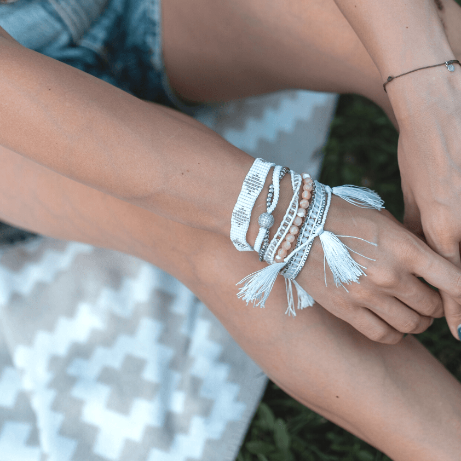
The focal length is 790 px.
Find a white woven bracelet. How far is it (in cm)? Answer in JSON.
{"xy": [248, 203], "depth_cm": 51.3}
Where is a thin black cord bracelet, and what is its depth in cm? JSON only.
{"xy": [421, 68], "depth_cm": 53.0}
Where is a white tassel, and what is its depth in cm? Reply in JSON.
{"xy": [340, 260], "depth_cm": 52.0}
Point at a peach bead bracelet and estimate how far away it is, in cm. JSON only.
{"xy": [297, 219], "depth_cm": 51.9}
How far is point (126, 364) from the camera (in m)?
0.686
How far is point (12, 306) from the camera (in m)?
0.698
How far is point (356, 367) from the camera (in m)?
0.550
